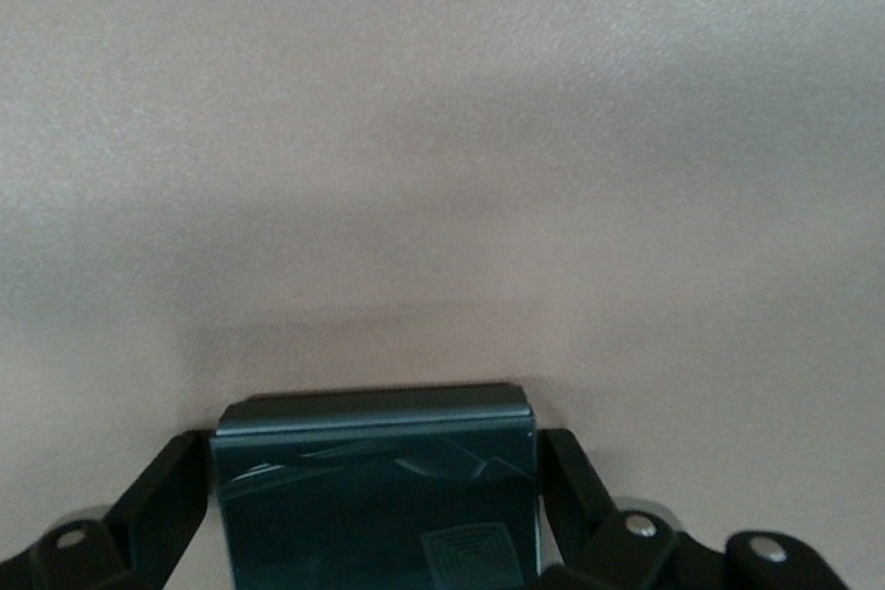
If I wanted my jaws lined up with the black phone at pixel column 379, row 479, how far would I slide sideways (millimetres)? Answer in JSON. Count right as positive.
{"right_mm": 3}
